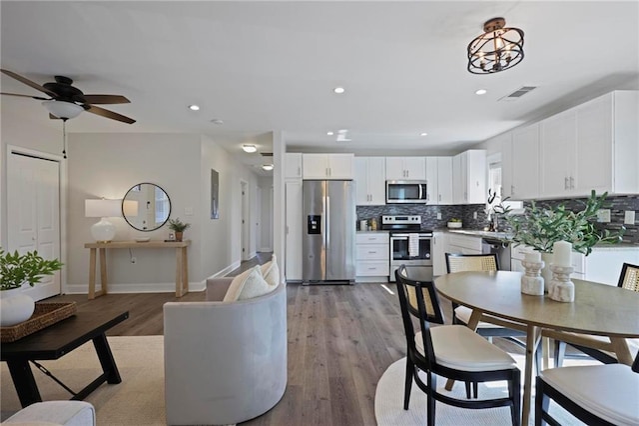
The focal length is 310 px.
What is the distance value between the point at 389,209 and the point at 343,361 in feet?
12.5

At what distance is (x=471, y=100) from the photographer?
3375 millimetres

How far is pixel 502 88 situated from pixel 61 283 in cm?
623

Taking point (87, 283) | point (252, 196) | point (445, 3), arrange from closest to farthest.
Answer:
point (445, 3)
point (87, 283)
point (252, 196)

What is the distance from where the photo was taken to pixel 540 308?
1.45 meters

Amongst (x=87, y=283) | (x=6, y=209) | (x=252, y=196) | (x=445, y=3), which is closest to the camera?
(x=445, y=3)

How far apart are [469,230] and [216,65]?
4645 mm

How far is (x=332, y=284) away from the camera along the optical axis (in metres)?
5.23

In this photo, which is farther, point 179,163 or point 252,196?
point 252,196

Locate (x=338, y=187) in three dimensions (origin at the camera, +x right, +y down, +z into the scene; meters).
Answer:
(0.32, -0.42, 5.16)

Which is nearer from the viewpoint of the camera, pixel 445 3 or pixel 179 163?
pixel 445 3

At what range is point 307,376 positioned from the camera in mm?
2273

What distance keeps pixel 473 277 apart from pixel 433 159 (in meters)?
4.01

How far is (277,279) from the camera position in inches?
87.0

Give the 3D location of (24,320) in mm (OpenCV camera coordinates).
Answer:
(-1692, 615, 1798)

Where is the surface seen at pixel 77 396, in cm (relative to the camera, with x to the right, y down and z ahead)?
(-151, 114, 196)

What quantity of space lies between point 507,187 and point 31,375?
4.98m

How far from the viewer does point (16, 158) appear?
12.9ft

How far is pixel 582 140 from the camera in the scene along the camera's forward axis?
10.0ft

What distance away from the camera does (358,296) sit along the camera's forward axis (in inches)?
177

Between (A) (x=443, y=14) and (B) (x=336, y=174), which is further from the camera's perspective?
(B) (x=336, y=174)

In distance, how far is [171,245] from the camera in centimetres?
443

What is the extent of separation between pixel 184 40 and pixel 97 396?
8.05ft
